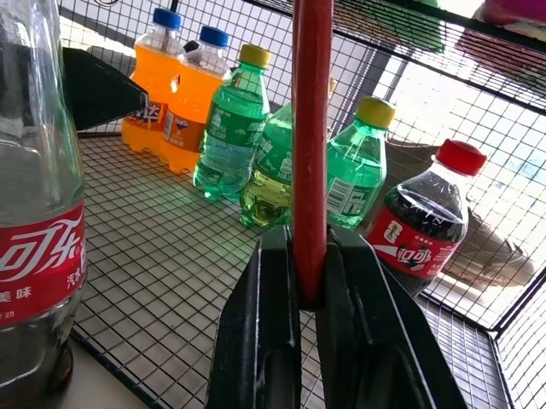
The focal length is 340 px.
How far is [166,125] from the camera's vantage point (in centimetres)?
37.5

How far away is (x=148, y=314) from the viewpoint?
0.211 metres

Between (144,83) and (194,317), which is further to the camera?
(144,83)

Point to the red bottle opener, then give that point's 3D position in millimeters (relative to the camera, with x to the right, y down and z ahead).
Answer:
(312, 128), at (9, -16, 70)

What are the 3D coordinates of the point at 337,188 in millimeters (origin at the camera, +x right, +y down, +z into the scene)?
(55, -12, 277)

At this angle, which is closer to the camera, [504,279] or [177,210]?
[177,210]

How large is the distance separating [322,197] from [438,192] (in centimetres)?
18.6

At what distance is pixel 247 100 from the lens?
330 millimetres

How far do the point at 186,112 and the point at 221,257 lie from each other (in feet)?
0.554

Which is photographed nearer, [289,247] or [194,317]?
[289,247]

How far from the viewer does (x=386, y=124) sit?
0.874 feet

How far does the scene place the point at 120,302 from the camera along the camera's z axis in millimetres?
211

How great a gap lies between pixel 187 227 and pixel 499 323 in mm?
317

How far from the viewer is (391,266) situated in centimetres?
23.7

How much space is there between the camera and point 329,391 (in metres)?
0.067

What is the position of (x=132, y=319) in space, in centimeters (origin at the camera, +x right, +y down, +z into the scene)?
(-8.3, 7.1, 20.3)

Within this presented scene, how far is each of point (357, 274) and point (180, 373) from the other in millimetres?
154

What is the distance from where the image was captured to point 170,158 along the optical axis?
38.7 centimetres
